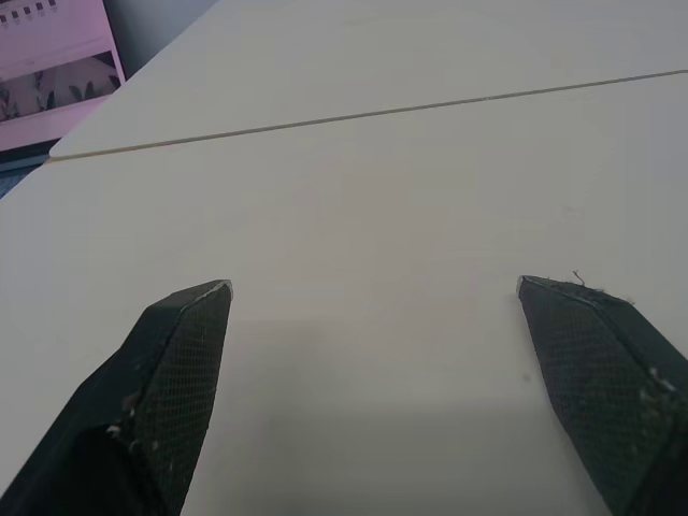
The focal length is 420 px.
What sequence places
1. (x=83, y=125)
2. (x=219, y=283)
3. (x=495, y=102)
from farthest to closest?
(x=83, y=125) → (x=495, y=102) → (x=219, y=283)

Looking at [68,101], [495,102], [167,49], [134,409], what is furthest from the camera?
[68,101]

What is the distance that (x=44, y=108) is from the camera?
2.006 feet

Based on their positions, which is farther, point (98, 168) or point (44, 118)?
point (44, 118)

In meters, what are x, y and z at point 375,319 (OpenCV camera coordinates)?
(0.008, 0.016, 0.109)

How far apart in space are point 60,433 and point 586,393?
8.2 centimetres

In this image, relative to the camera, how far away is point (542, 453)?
0.08 m

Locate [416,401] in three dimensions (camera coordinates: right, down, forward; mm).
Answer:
(16, 32, 93)

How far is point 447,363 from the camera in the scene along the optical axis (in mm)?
99

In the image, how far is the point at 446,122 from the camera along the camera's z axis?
0.18 m

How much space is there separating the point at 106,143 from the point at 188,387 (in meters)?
0.22

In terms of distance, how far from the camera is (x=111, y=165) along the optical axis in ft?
0.71

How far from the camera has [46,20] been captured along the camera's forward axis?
0.57 meters

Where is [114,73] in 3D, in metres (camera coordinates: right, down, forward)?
(-0.317, -0.251, 0.576)

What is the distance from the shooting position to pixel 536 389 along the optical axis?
0.09 m

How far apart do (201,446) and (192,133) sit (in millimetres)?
187

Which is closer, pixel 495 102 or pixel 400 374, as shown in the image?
pixel 400 374

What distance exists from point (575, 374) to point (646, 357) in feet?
0.05

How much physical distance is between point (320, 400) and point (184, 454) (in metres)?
0.03

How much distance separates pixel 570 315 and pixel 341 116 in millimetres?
155

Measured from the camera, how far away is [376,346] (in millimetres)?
103

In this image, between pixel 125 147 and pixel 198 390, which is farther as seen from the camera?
pixel 125 147

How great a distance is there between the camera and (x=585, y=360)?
74mm
